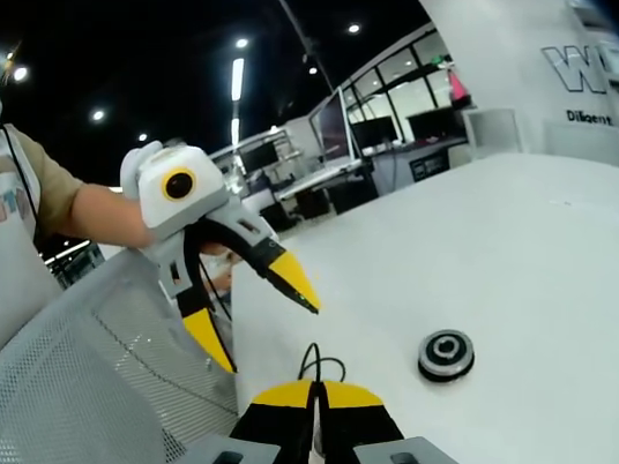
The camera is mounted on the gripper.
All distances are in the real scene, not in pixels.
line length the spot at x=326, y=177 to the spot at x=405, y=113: 3.43 m
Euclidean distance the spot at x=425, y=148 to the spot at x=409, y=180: 0.32 m
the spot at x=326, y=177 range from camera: 0.68 m
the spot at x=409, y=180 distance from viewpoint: 1.87 m
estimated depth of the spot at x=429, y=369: 0.13 m
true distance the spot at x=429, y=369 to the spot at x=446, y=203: 0.41 m
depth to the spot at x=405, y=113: 3.28 m
